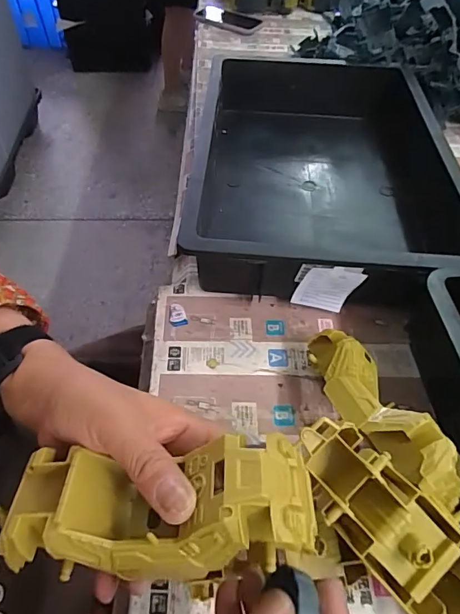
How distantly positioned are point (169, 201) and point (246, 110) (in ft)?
3.13

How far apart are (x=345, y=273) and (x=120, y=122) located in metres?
1.84

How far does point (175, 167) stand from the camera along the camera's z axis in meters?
1.71

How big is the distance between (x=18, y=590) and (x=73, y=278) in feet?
3.99

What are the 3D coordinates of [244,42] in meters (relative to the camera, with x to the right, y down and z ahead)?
(0.034, -0.603, 0.950)

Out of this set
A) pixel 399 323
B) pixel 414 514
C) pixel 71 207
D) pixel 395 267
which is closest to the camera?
pixel 414 514

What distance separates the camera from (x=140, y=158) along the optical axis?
70.85 inches

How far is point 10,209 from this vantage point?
161.9 centimetres

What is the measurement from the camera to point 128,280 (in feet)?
4.67

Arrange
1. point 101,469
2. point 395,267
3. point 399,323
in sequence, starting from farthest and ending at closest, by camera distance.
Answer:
point 399,323 → point 395,267 → point 101,469

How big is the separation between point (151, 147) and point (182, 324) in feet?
5.10

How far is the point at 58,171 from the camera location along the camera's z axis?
178.4 cm

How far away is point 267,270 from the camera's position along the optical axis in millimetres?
456

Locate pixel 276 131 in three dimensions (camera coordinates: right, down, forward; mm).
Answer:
(78, -296, 714)

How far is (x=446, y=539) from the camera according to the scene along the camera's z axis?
28.9 centimetres

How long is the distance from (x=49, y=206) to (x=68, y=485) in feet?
5.29

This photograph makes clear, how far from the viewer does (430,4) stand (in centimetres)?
63.8

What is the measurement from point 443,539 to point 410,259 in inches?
9.02

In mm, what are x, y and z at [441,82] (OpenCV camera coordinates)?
(342, -365, 695)

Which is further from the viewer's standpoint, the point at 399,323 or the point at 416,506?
the point at 399,323

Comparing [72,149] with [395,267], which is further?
[72,149]

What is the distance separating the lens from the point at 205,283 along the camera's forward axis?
48.4cm

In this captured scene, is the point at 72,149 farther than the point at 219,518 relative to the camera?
Yes
